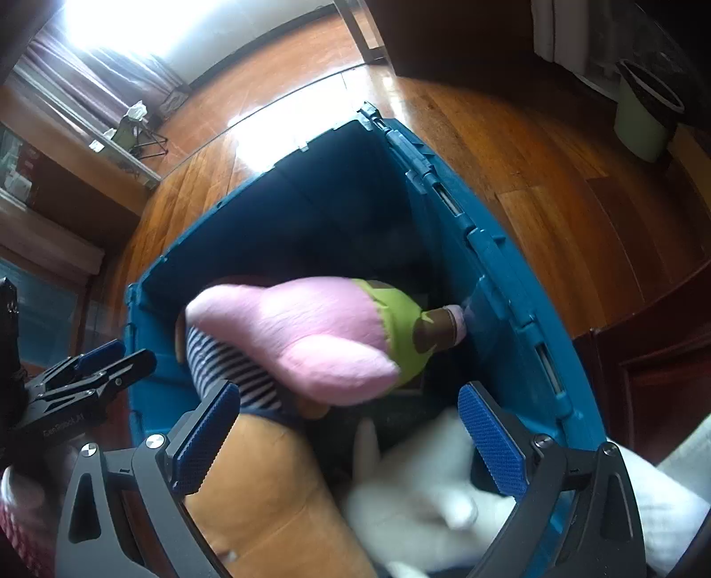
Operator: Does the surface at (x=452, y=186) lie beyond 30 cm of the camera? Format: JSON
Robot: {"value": false}
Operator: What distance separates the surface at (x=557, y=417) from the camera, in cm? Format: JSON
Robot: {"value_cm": 10.6}
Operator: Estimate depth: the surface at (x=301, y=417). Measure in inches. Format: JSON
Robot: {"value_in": 10.1}
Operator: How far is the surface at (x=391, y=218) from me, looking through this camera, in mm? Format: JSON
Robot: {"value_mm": 320}
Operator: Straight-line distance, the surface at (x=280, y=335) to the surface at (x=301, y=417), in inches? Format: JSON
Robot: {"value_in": 3.7}
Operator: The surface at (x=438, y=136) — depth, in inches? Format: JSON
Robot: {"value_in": 22.2}
